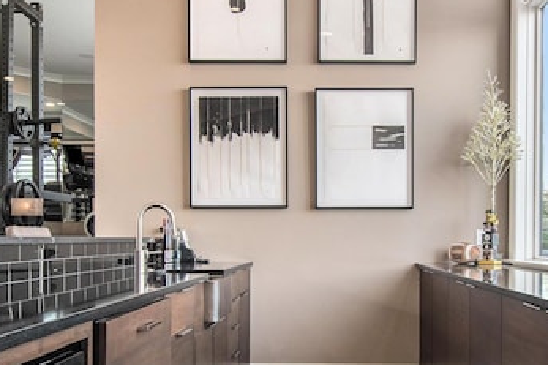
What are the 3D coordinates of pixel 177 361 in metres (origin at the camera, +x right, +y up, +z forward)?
(-0.33, -0.63, 1.68)

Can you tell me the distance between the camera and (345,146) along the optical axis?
328 centimetres

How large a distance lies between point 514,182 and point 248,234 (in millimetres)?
1809

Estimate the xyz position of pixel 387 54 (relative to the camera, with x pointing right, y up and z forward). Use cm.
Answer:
(78, 85, 333)

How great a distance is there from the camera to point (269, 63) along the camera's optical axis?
3412 millimetres

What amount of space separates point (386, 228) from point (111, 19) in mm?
2318

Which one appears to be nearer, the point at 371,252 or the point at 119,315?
the point at 119,315

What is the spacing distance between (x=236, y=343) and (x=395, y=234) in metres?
1.28

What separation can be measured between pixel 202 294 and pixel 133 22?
223cm

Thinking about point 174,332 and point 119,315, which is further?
point 174,332

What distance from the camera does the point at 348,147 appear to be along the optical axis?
3.28 m

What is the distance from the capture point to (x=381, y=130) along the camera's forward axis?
3268 millimetres

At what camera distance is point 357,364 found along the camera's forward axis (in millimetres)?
3130

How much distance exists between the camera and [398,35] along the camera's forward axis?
131 inches

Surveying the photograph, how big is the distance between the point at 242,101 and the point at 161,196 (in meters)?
0.84

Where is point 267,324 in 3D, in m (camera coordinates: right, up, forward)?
(-0.04, -0.98, 3.25)

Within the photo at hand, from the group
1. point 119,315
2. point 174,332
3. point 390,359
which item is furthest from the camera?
point 390,359

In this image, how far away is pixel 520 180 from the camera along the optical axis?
10.0 feet

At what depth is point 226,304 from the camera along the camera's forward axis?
2.47 m

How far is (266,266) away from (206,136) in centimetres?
96

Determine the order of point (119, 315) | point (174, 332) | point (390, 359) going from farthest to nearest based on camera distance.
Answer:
point (390, 359), point (174, 332), point (119, 315)

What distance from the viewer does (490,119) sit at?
304 centimetres

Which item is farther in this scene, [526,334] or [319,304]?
[319,304]
